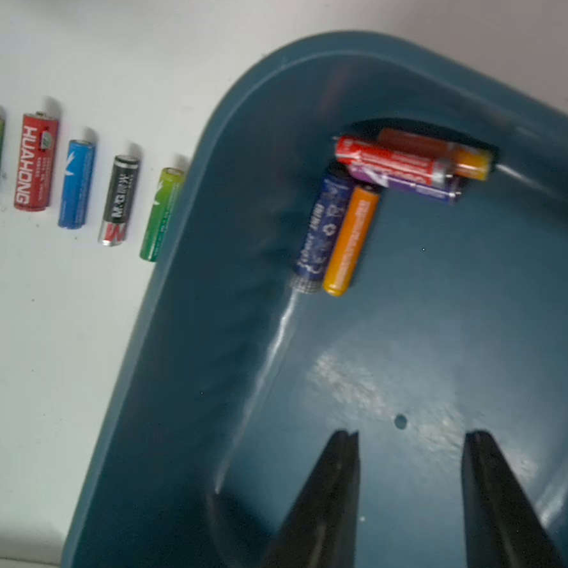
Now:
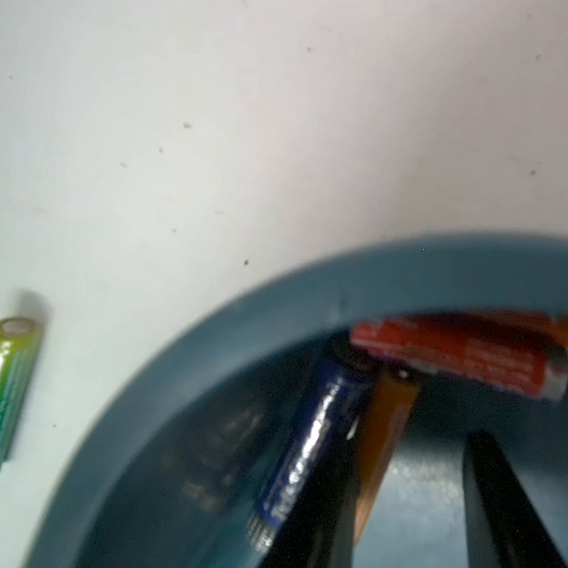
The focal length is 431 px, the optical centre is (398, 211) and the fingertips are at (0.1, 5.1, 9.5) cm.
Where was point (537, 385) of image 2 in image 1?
[429, 174]
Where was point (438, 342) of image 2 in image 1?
[379, 152]
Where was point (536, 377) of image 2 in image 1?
[429, 169]
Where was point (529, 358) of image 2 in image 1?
[426, 160]
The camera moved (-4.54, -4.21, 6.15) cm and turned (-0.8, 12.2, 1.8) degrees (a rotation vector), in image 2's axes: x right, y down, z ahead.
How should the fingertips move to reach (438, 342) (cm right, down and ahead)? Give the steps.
In image 1: (379, 152)
Lens distortion: small, but non-square pixels can throw off triangulation
Depth by eye ≈ 8.6 cm
Right of the camera ≈ 0.8 cm
Down from the camera ≈ 2.4 cm
Offset = (right, down, depth) - fingertips = (0.8, 2.4, 8.6) - (0.1, 5.1, 9.5) = (0.7, -2.7, -0.9) cm
Would the fingertips close on that exact spot? no
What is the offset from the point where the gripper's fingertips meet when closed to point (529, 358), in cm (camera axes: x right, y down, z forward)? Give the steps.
In image 1: (426, 160)
Lens distortion: small, but non-square pixels can throw off triangulation
Depth by eye ≈ 8.4 cm
Right of the camera ≈ 2.6 cm
Down from the camera ≈ 2.7 cm
Offset = (right, down, depth) - fingertips = (2.6, 2.7, 8.4) - (0.1, 5.1, 9.5) = (2.5, -2.4, -1.1) cm
Would the fingertips close on that exact spot? no
